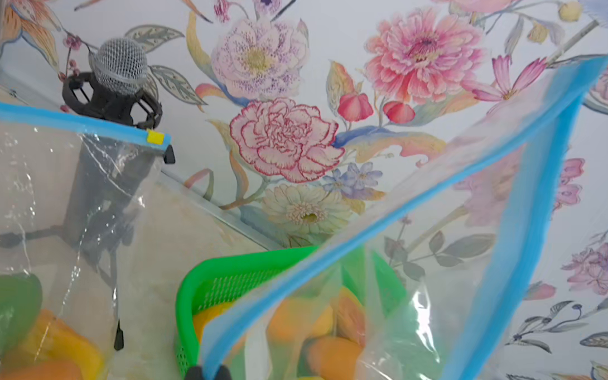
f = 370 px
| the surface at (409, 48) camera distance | 46.9 cm. |
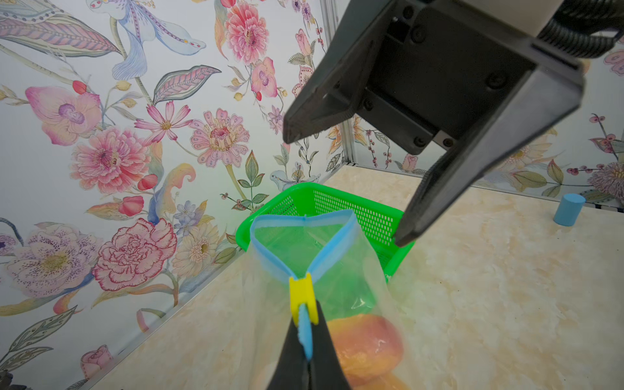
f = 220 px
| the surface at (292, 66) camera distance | 67.6 cm. |
